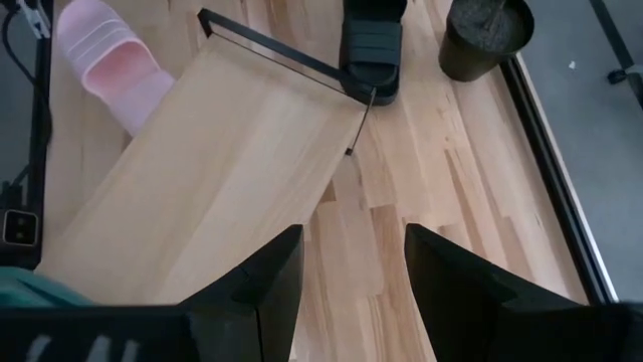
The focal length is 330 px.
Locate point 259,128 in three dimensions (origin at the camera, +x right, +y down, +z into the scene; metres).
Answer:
(-0.070, -0.055, 0.339)

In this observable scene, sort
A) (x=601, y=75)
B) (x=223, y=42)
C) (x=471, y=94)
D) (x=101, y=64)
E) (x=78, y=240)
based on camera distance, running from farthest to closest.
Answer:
(x=601, y=75), (x=471, y=94), (x=101, y=64), (x=223, y=42), (x=78, y=240)

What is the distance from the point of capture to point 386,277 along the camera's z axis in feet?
1.478

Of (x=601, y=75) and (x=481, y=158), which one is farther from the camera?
(x=601, y=75)

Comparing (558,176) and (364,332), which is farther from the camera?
(558,176)

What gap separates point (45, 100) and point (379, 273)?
0.564m

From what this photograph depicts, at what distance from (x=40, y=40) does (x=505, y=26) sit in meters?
0.724

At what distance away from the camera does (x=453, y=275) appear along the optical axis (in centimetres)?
7.4

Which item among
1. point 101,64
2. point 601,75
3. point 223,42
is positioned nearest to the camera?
point 223,42

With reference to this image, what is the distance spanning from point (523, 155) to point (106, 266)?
56.6 cm

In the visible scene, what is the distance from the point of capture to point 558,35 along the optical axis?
1.698 metres

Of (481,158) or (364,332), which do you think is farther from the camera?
(481,158)

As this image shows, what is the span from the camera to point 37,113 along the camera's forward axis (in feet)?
1.596

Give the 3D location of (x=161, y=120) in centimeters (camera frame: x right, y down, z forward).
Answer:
(-17.2, -6.3, 33.5)

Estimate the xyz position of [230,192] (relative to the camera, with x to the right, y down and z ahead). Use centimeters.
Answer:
(-9.5, 1.1, 31.8)

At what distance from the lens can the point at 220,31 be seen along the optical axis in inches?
14.23

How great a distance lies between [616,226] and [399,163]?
1.493 meters

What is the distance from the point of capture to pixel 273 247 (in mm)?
86

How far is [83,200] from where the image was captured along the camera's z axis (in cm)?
45.6

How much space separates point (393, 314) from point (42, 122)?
1.911 ft

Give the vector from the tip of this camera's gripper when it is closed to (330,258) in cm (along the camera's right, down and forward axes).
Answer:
(-0.7, 8.9, 34.5)

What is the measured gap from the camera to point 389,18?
490mm

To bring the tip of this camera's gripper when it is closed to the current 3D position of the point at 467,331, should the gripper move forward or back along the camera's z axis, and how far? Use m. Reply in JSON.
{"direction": "back", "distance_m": 0.040}

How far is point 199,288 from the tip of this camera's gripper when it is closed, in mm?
236

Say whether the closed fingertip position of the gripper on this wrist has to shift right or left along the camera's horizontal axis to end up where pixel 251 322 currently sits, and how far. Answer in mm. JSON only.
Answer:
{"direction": "left", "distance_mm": 23}

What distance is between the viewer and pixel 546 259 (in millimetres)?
466

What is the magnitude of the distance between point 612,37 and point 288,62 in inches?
84.81
